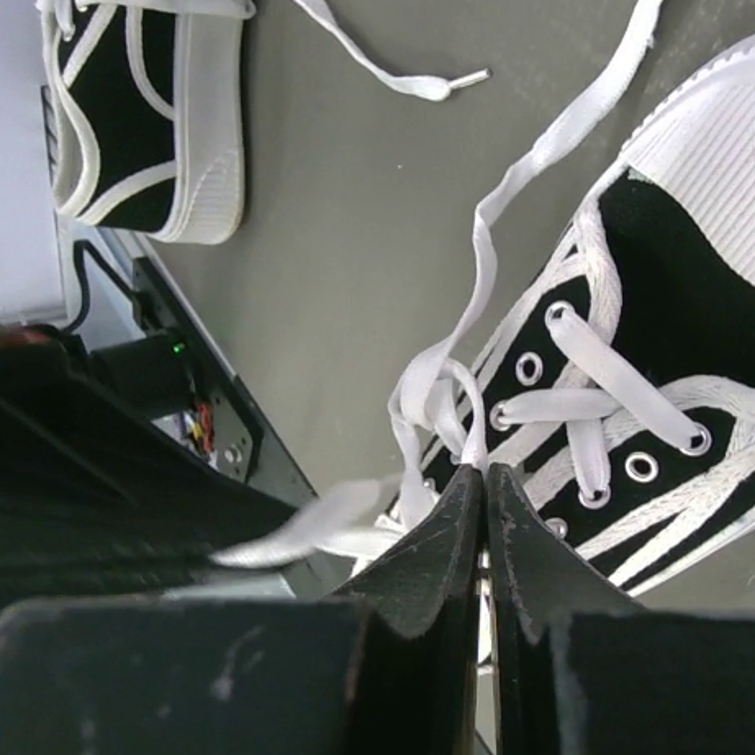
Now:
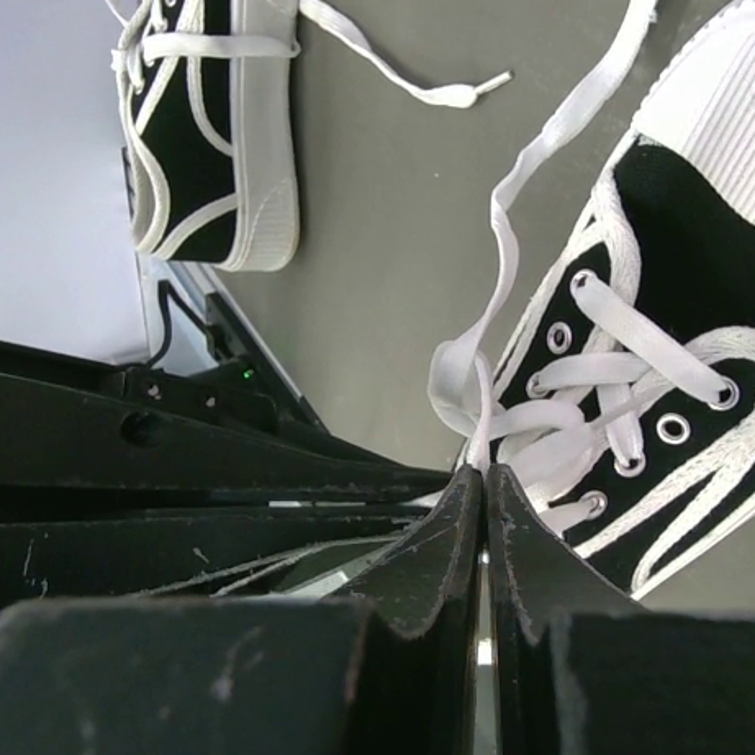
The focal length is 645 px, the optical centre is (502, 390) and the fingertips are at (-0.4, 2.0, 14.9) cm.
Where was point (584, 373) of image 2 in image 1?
[553, 407]
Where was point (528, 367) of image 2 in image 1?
[492, 395]
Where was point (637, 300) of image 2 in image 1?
[615, 340]
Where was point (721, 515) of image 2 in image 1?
[679, 554]
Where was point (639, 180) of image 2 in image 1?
[626, 215]
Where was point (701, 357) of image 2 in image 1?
[676, 402]
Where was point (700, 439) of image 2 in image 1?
[667, 481]
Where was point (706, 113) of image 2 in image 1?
[703, 158]
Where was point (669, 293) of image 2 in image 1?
[648, 336]
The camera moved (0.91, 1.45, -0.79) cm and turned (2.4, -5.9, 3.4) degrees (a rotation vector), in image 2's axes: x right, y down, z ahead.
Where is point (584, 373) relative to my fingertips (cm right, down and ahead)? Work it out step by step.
Same point in image 1: (553, 407)
Lens distortion: small
Without the rotation = (553, 407) rotated by (-2.4, 5.9, -3.4) degrees = (623, 429)
Shift in y = 429 - 373 = 56 px
Pixels from centre = 429 - 390 = 39 px
Depth = (focal length · move down - pixels from centre · move ahead) / shift = (645 · 1.45 - 39 · (-0.79)) / 56 = (935.25 - (-30.81)) / 56 = 966.06 / 56 = 17.3 cm
Right of the camera = (x - centre x) · depth / focal length = (584 - 502) · 17.3 / 645 = 2.2 cm
Down from the camera = (y - centre y) · depth / focal length = (373 - 390) · 17.3 / 645 = -0.5 cm
From the fingertips = (right, down, depth) - fingertips = (2.2, -0.5, 17.3) - (-0.4, 2.0, 14.9) = (2.6, -2.5, 2.4) cm
Would the fingertips close on that exact spot? no
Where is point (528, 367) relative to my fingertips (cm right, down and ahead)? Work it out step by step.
Same point in image 1: (492, 395)
Lens distortion: small
Without the rotation = (492, 395) rotated by (-2.4, 5.9, -3.4) degrees = (560, 421)
Shift in y = 421 - 367 = 54 px
Pixels from centre = 421 - 390 = 31 px
Depth = (focal length · move down - pixels from centre · move ahead) / shift = (645 · 1.45 - 31 · (-0.79)) / 54 = (935.25 - (-24.49)) / 54 = 959.74 / 54 = 17.8 cm
Right of the camera = (x - centre x) · depth / focal length = (528 - 502) · 17.8 / 645 = 0.7 cm
Down from the camera = (y - centre y) · depth / focal length = (367 - 390) · 17.8 / 645 = -0.6 cm
From the fingertips = (right, down, depth) - fingertips = (0.7, -0.6, 17.8) - (-0.4, 2.0, 14.9) = (1.1, -2.6, 2.9) cm
Would the fingertips close on that exact spot? no
